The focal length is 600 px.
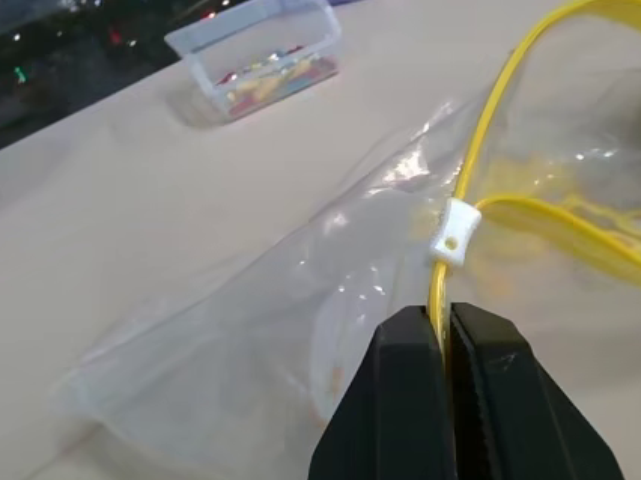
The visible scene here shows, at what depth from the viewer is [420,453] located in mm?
61

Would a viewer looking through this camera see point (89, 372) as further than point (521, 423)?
Yes

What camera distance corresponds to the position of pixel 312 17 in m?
0.48

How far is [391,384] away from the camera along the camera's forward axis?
0.07 metres

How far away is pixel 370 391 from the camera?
0.07 m

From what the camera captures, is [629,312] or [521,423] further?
[629,312]

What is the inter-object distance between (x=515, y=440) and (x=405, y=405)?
1.3 cm

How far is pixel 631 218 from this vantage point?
199mm

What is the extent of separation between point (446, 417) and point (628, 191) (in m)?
0.18

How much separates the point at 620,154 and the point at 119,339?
0.21 meters

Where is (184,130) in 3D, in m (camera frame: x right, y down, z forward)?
(-0.095, -0.076, 0.434)

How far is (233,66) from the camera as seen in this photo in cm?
48.2

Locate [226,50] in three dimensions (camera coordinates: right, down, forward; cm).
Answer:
(-7.7, -15.6, 51.0)

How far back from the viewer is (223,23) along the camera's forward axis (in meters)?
0.51

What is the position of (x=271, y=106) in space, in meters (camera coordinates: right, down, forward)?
(-0.033, -0.091, 0.418)

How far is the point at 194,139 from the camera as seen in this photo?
1.360 ft

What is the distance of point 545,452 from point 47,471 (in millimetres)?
182

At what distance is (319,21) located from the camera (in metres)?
0.47

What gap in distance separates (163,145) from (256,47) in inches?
4.99

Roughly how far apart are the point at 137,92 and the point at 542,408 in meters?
0.54
